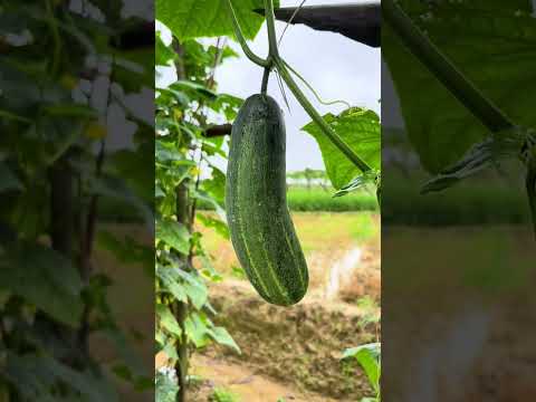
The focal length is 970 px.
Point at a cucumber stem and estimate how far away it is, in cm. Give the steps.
Location: (318, 117)
Edge pixels: (274, 58), (364, 172)
Apparent size = sqrt((364 - 274)^2 + (172 - 58)^2) = 145 px
Real size: about 13.5 cm
Depth = focal length * real size / apparent size = 970 * 13.5 / 145 = 90.3 cm
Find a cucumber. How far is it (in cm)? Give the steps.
Location: (264, 204)
Edge pixels: (250, 97), (279, 305)
Apparent size = sqrt((279 - 250)^2 + (305 - 97)^2) = 210 px
Real size: about 19.5 cm
Depth = focal length * real size / apparent size = 970 * 19.5 / 210 = 90.1 cm
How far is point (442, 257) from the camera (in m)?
1.03
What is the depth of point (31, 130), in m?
0.88
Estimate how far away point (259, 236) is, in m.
0.89
